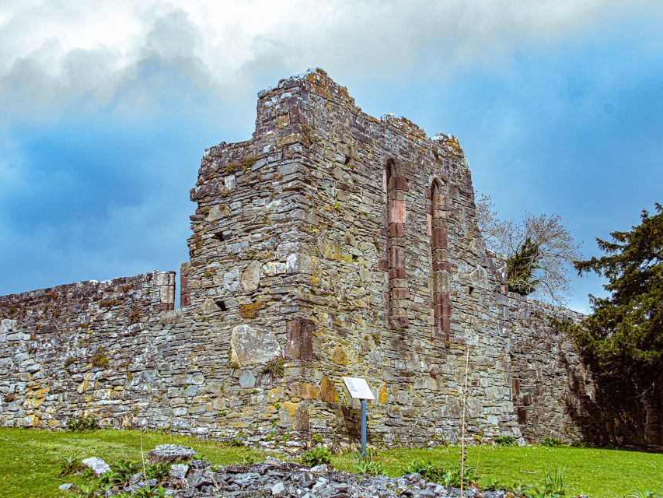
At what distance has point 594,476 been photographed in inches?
445

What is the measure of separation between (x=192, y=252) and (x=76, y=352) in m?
3.68

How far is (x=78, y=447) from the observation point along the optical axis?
1157 centimetres

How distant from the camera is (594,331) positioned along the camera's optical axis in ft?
65.6

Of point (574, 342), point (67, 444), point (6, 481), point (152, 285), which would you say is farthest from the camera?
point (574, 342)

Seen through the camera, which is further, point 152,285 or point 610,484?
point 152,285

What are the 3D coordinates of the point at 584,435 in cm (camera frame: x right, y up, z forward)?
(638, -470, 1965)

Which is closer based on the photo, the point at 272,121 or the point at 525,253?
the point at 272,121

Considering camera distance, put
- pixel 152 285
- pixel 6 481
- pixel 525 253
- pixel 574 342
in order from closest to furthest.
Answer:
pixel 6 481 < pixel 152 285 < pixel 574 342 < pixel 525 253

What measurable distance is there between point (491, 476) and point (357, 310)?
3.89 m

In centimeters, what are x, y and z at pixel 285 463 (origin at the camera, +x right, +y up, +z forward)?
(-56, -264, 965)

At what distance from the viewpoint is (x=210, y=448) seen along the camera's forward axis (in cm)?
1151

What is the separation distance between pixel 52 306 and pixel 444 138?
9046 millimetres

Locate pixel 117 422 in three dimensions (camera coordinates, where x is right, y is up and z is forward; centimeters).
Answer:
(-385, -312, 1417)

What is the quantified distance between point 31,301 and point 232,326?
6.20 metres

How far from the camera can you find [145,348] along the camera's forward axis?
14197mm

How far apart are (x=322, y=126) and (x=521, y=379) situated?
27.0 ft

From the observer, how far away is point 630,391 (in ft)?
68.5

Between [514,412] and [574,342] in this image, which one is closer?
[514,412]

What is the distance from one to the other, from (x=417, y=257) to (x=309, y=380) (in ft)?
13.7

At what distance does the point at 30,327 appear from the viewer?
16509 millimetres

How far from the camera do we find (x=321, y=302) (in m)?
12.7

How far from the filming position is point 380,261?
1428cm
